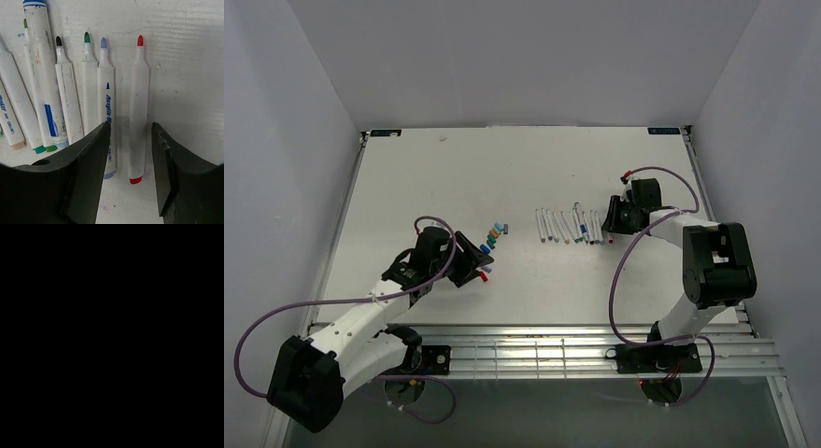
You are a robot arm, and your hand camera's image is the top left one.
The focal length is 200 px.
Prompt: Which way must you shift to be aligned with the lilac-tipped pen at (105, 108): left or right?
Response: Left

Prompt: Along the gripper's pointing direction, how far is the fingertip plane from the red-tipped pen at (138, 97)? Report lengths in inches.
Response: Approximately 0.5 in

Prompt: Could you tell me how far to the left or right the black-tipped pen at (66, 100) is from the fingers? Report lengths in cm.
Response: 5.0 cm to the left

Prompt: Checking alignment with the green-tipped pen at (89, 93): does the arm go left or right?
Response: Left

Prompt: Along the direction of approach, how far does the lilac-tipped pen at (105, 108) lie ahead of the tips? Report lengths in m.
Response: Approximately 0.012 m

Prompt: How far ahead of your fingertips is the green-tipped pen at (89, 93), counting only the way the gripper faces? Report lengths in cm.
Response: Approximately 2.0 cm

